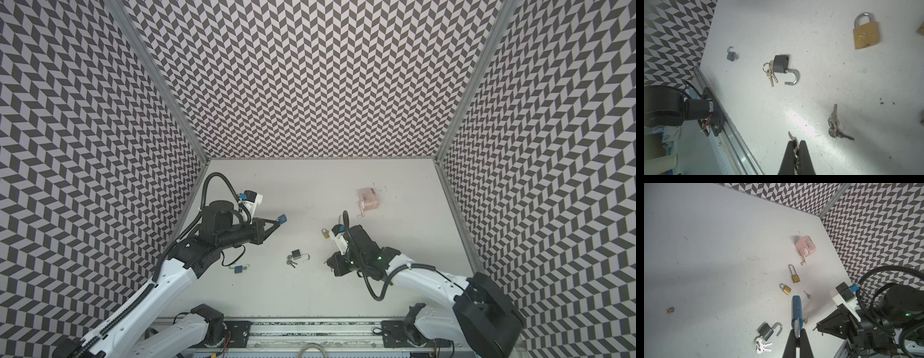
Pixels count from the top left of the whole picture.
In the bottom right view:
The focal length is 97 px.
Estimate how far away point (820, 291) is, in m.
0.452
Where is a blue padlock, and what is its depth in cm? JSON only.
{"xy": [797, 309], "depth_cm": 9.9}
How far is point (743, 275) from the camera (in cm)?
28.5
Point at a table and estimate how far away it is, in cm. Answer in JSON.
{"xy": [704, 259], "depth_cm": 24.7}
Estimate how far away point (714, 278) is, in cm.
24.4
